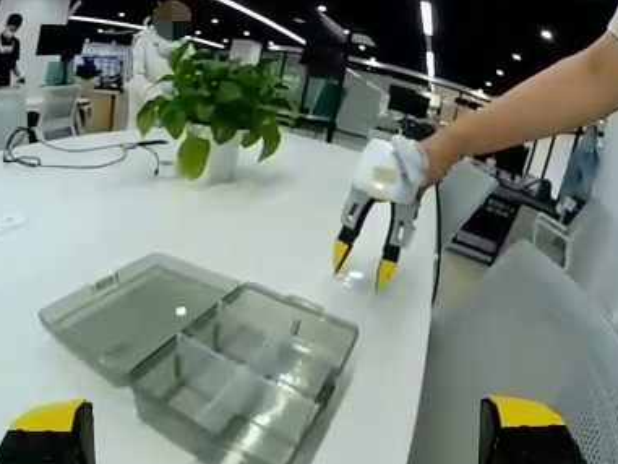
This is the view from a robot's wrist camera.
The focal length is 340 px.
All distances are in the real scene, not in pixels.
Distance (the point at [271, 305], the point at [515, 211]):
9.8 feet
depth to the point at [495, 268]:
1.2 feet
the point at [218, 39] depth estimate:
16.4 feet
